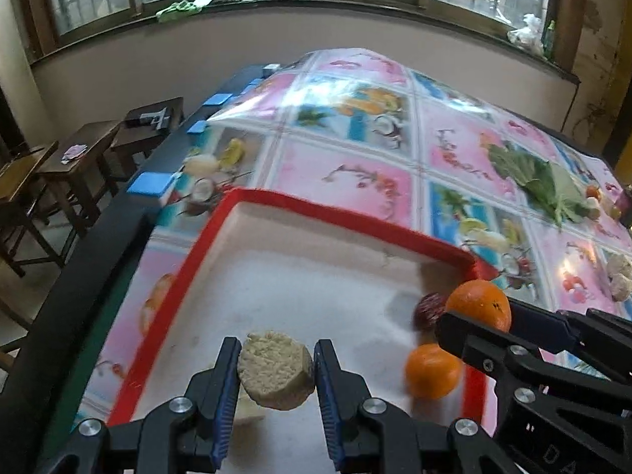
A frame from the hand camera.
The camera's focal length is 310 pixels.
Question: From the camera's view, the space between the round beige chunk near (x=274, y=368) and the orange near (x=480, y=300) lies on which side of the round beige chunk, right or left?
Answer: Right

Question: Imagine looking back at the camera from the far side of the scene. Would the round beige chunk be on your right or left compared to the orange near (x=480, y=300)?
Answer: Right

